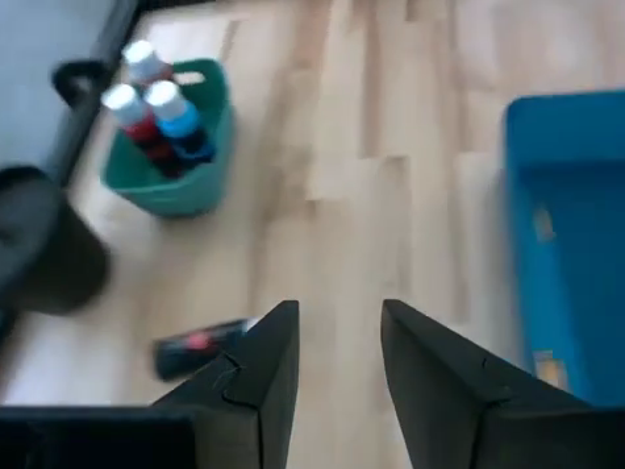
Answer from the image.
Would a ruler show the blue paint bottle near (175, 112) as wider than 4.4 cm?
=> No.
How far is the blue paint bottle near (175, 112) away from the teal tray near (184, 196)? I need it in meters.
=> I'd say 0.071 m.
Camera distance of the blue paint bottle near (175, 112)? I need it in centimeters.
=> 35.3 cm, roughly.
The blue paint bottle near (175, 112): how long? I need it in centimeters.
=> Maybe 7.9 cm.
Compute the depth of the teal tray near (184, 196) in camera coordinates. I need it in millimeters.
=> The depth is 376 mm.
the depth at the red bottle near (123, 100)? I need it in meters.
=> Roughly 0.354 m from the viewpoint.
